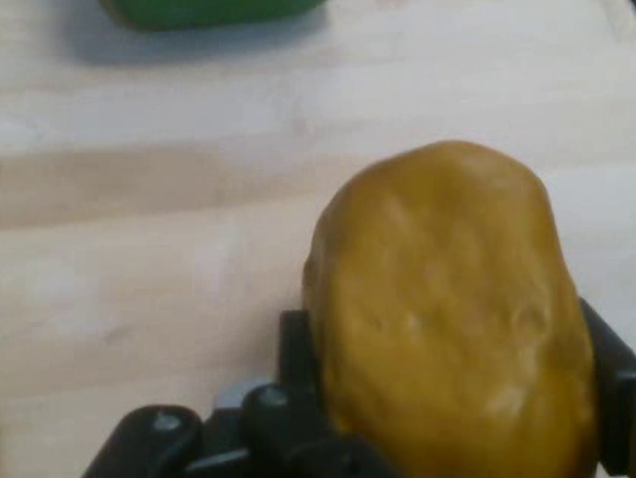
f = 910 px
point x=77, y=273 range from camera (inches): 9.5
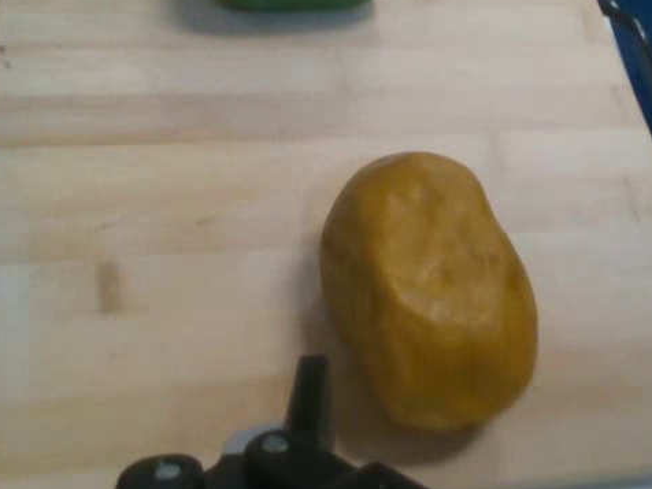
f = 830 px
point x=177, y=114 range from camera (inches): 12.8
